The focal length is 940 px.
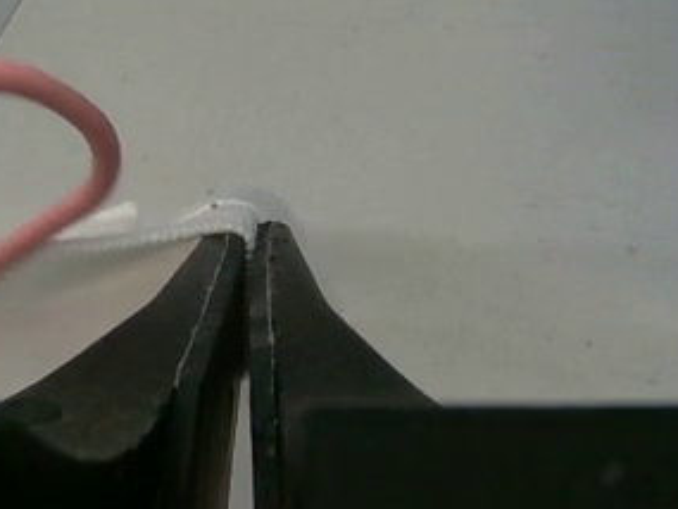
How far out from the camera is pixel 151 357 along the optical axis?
90 mm

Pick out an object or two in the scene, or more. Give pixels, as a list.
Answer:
- hanger (5,86)

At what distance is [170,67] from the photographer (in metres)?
0.451

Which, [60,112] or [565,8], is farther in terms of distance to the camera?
[60,112]

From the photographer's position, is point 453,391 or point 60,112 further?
point 60,112

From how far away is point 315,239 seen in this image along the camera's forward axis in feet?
1.269

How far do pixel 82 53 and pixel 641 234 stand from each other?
29.4 centimetres

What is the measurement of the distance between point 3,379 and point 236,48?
0.186 m

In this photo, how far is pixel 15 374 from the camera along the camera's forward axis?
0.414 m

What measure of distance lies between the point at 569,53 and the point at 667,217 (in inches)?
3.25

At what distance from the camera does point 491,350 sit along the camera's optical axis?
1.131 feet

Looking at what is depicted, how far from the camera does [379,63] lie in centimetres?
41.0

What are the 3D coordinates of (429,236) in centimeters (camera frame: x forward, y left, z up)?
(36.9, -3.5, 0.8)

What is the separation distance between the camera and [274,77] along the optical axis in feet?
1.399

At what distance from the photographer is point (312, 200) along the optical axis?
0.394 metres

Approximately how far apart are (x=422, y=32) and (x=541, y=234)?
0.113m

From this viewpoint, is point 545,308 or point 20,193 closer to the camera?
point 545,308

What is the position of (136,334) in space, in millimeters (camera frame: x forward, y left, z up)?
(97, 21, -8)
